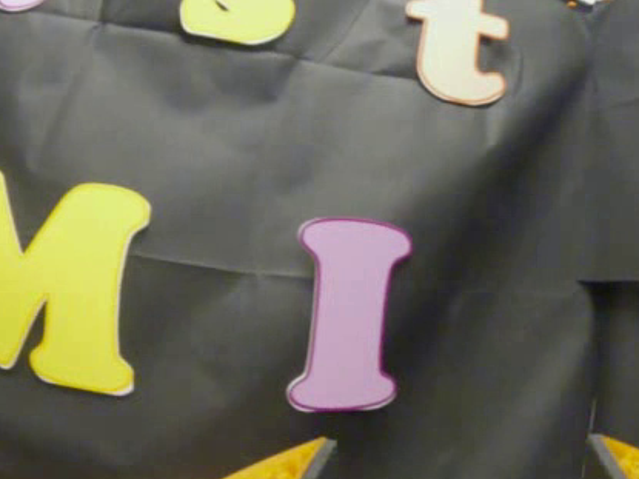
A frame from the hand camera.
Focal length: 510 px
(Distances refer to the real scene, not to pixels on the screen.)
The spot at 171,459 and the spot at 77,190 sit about 421 mm from each other.
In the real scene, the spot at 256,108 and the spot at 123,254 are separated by 309 mm, point to point.
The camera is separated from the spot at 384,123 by 758 mm.
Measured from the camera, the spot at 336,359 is 661 mm away.
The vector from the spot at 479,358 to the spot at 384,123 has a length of 449 mm.
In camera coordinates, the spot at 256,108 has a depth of 729 mm.
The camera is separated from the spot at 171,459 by 592 mm.
